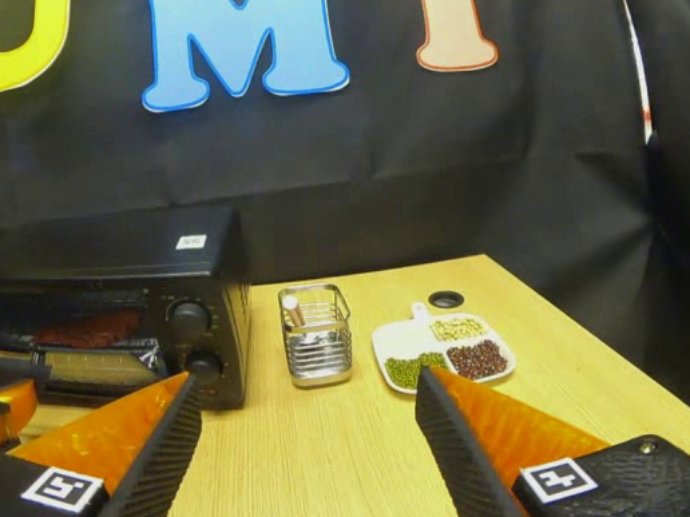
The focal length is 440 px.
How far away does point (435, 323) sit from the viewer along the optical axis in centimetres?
54.7

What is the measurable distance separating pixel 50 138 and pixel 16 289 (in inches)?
15.79

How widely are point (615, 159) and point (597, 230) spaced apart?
17.1 centimetres

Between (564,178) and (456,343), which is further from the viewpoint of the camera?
(564,178)

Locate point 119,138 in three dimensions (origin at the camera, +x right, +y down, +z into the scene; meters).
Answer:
(-0.371, -0.218, 0.614)

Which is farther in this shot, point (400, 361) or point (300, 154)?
point (300, 154)

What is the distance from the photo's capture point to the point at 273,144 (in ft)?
2.162

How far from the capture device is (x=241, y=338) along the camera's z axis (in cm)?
45.5

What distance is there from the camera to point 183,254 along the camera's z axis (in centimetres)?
41.6

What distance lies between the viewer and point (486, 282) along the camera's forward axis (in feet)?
2.214

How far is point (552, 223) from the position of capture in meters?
0.782

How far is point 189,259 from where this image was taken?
0.398 metres

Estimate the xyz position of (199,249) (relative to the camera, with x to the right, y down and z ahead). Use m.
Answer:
(-0.149, -0.009, 0.427)

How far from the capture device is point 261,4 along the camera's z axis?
0.568m

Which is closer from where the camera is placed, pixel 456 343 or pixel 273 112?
pixel 456 343

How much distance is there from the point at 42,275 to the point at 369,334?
15.88 inches

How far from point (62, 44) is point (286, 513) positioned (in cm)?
81.8
